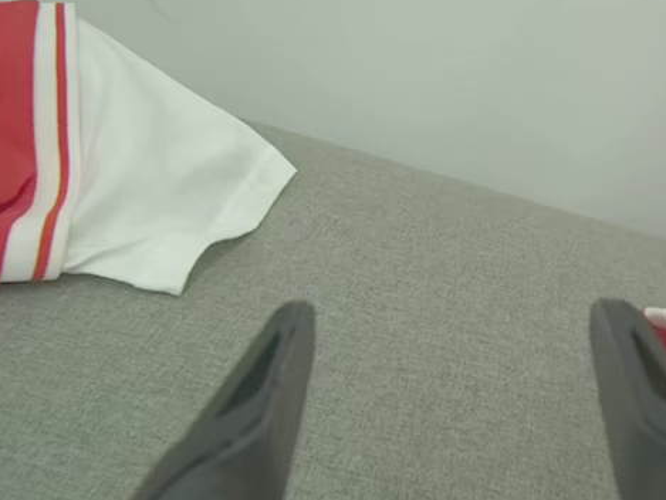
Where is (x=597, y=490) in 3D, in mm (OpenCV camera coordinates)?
(87, 79, 210)

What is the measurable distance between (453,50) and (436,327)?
1.107 feet

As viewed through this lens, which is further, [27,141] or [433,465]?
[27,141]

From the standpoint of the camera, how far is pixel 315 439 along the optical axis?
0.219 metres

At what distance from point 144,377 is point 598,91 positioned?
0.434 m

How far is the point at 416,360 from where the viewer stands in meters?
0.257

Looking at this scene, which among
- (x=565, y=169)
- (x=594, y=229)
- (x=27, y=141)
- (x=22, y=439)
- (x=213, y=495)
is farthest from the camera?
(x=565, y=169)

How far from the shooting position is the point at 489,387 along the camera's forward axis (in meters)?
0.247

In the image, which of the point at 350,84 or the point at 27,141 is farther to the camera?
the point at 350,84

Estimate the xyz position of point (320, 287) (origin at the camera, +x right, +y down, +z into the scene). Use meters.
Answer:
(-0.004, 0.016, 0.289)

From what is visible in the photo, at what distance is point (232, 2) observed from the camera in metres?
0.582

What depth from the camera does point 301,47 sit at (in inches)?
22.90

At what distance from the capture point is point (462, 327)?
0.278 m

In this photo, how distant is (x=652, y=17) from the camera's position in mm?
499

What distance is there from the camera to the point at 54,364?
0.783ft

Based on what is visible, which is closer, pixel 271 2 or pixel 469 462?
pixel 469 462

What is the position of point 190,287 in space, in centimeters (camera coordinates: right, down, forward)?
(-5.4, 1.5, 28.0)

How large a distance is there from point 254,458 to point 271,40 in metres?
0.540

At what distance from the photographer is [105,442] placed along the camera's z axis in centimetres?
21.3

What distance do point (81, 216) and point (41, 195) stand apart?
0.018m

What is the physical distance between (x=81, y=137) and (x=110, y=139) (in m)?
0.011

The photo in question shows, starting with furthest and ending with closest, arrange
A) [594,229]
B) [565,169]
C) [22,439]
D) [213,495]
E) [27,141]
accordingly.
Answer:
1. [565,169]
2. [594,229]
3. [27,141]
4. [22,439]
5. [213,495]

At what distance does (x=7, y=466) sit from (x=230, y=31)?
45.5 centimetres
